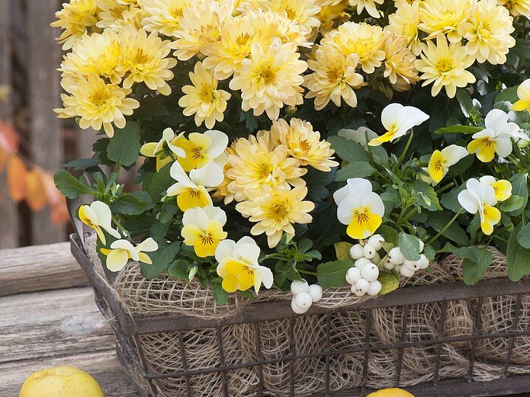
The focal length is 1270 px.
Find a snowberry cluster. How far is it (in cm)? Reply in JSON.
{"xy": [365, 267], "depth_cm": 86.1}
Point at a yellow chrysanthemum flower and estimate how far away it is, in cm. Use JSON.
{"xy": [97, 104], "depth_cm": 85.9}
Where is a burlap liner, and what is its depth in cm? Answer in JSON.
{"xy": [351, 334], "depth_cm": 93.5}
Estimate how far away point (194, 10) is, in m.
0.863
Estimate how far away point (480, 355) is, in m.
0.959
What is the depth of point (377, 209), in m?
0.856
